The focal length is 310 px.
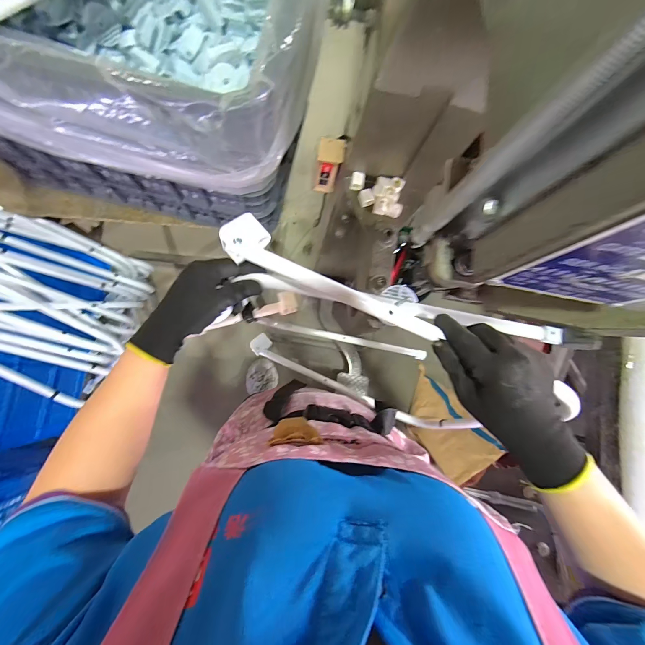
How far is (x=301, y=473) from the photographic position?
206mm

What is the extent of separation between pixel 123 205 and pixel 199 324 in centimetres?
56.1

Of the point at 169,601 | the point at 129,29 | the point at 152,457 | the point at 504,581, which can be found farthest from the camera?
the point at 152,457

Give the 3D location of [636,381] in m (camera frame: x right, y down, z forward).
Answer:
(0.609, 0.115, 0.620)

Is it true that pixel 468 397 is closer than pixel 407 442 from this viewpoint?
Yes

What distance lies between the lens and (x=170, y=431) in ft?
4.194

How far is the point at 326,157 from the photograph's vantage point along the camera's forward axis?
1.893ft

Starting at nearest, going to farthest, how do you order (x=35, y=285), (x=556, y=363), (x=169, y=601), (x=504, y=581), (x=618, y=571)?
(x=169, y=601), (x=504, y=581), (x=618, y=571), (x=35, y=285), (x=556, y=363)

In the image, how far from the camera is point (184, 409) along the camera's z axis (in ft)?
4.295

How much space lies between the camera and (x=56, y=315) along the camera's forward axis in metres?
0.749

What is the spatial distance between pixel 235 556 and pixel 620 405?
0.815 meters

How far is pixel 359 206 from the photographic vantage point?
0.560 meters

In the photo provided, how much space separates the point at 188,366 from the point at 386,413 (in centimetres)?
111.1

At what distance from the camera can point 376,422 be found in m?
0.405

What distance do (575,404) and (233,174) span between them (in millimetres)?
534

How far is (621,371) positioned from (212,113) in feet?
2.822

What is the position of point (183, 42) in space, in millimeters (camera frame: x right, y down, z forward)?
(-227, -456, 509)

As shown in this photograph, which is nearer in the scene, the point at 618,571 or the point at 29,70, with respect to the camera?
the point at 618,571

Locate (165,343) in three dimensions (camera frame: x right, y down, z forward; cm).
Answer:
(-17.1, 2.2, 33.5)

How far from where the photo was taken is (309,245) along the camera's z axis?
135.5cm

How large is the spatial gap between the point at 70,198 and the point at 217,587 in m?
0.872

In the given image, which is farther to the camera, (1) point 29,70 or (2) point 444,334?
(1) point 29,70

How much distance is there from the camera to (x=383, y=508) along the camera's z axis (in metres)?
0.188
